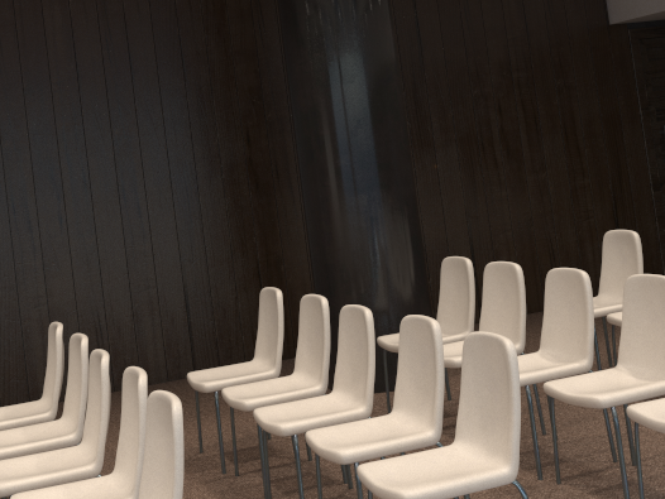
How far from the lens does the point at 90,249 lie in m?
8.52

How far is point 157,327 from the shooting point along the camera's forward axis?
28.7ft

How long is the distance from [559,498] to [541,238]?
5107 millimetres

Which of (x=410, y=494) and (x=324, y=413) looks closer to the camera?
(x=410, y=494)

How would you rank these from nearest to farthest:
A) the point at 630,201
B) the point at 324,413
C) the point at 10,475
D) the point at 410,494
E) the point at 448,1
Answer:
the point at 410,494
the point at 10,475
the point at 324,413
the point at 448,1
the point at 630,201

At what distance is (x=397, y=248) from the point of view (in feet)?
24.8

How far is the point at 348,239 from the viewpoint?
24.7 ft

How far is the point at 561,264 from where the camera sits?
10.1 m

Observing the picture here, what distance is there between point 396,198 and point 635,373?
262 cm

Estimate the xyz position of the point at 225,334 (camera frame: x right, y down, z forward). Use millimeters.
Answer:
(-855, 666, 8958)

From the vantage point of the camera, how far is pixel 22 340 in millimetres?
8348

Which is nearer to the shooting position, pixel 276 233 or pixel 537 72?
pixel 276 233

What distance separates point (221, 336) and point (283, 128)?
1.75 metres

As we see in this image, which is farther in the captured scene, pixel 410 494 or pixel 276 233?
pixel 276 233

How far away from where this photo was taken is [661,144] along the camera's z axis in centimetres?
1055

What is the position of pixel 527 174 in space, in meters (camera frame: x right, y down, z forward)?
(1.72, -0.67, 9.96)

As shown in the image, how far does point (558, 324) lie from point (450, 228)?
3.87 m

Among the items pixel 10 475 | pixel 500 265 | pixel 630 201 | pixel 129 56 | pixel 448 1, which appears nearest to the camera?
pixel 10 475

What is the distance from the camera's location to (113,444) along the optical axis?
23.0 feet

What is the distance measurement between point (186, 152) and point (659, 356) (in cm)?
460

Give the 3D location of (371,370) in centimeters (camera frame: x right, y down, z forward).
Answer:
(17, 53, 512)

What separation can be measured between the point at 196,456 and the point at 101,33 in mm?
3618

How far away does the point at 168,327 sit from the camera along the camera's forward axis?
8.78 meters
